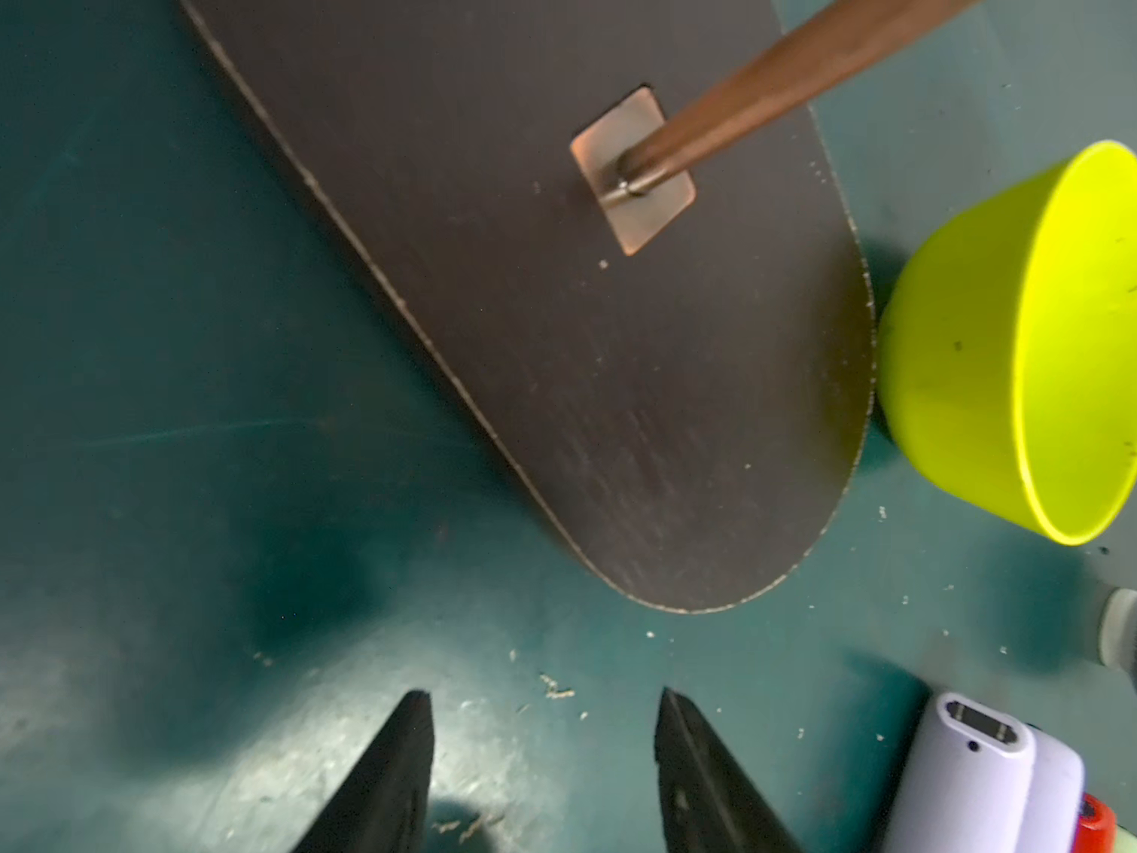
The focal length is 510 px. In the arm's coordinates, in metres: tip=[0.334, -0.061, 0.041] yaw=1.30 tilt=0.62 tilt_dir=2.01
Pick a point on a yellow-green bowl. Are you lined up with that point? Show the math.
Yellow-green bowl: at (1022, 324)
Going straight down, the gripper lands at: (484, 649)
Error right in the image: about 0.130 m
Error up in the image: about 0.073 m
Image right, in the arm's axes = (cos(yaw), sin(yaw)) = (cos(1.30), sin(1.30)) = (0.267, 0.964)
Image up, in the arm's axes = (-sin(yaw), cos(yaw)) = (-0.964, 0.267)
Move = error right * image right + error up * image up = 0.130 * (0.267, 0.964) + 0.073 * (-0.964, 0.267) = (-0.036, 0.145) m
New position = tip + move = (0.334, -0.061) + (-0.036, 0.145) = (0.298, 0.084) m
Length of the move = sqrt((-0.036)^2 + 0.145^2) = 0.149 m
Lined up (within 0.02 m)? 0.149 >= 0.02, so no
